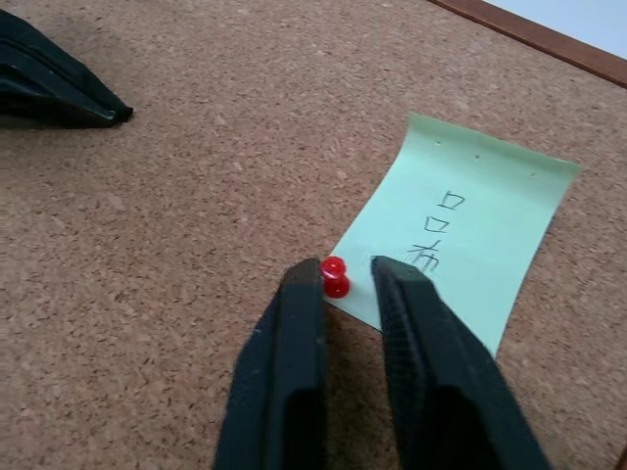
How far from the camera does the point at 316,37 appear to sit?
181 mm

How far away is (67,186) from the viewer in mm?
127

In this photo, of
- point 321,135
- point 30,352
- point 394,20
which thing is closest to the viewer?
point 30,352

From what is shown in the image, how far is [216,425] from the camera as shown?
8.8 centimetres

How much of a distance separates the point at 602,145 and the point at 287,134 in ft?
0.388

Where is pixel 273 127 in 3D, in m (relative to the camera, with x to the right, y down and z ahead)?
(-0.013, -0.041, 0.145)

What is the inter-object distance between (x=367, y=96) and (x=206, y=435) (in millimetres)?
132

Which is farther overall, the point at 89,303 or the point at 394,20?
the point at 394,20

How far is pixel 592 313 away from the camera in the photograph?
105 mm

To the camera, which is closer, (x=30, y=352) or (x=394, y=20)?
(x=30, y=352)

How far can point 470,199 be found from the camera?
12.6 centimetres

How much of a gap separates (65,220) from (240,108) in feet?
0.243

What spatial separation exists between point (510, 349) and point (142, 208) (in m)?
0.114

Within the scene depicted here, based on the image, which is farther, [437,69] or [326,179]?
[437,69]

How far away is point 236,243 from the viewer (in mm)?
116

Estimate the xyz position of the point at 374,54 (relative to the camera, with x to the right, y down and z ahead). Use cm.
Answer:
(3.0, -8.3, 17.4)

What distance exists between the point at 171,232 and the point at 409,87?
0.112m

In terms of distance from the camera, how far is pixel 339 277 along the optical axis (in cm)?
9.7

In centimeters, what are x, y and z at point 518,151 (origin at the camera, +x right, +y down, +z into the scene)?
(7.7, -3.1, 13.9)

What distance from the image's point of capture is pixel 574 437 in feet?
0.287

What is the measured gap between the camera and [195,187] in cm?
12.8

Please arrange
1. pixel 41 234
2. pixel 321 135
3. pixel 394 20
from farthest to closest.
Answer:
pixel 394 20, pixel 321 135, pixel 41 234

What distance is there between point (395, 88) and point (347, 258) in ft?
0.282
